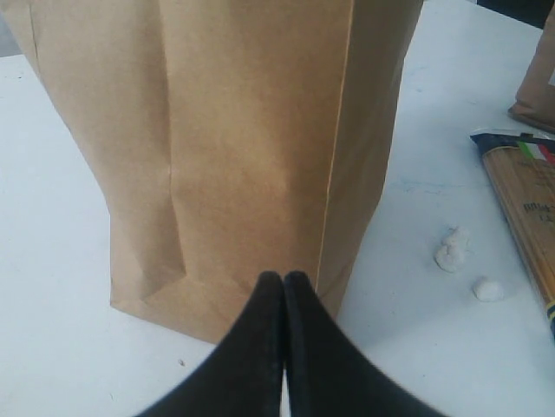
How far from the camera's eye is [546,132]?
0.532 m

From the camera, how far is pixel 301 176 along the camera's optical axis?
0.181m

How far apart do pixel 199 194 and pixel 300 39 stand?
9.1cm

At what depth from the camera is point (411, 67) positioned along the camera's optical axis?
25.30 inches

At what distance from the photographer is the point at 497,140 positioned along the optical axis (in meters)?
0.465

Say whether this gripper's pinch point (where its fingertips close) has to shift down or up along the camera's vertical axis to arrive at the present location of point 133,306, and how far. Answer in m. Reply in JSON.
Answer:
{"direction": "down", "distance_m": 0.045}

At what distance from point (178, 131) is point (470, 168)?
36.3 cm

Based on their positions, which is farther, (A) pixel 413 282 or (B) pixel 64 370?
(A) pixel 413 282

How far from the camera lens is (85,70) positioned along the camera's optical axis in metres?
0.202

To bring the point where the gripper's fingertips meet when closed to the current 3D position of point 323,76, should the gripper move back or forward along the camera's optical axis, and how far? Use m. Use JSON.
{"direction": "forward", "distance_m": 0.041}

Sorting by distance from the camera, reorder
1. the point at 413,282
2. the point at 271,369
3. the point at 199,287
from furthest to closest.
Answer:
1. the point at 413,282
2. the point at 199,287
3. the point at 271,369

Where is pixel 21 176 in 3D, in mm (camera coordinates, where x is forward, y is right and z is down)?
(406, -240, -12)

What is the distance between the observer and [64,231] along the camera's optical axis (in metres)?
0.356

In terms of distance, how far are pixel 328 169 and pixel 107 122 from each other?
11.2 cm

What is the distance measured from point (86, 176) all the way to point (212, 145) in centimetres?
26.4

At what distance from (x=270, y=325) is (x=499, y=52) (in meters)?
0.788

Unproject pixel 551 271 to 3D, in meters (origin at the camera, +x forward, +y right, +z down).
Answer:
(0.320, 0.205, 0.061)

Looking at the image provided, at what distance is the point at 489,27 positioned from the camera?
812 millimetres

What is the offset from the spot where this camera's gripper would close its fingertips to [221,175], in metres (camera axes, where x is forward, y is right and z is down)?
(0.079, -0.027, -0.038)

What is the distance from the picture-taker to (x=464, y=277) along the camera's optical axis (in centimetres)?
34.0

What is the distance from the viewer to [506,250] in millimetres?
367

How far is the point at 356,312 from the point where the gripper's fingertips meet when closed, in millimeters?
204

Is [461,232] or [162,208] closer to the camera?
[162,208]

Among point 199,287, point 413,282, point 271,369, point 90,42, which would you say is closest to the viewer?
point 271,369

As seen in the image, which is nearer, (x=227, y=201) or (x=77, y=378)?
(x=227, y=201)

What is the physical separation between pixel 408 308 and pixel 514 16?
0.819m

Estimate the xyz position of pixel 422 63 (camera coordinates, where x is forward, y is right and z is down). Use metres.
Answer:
(0.657, 0.225, -0.191)
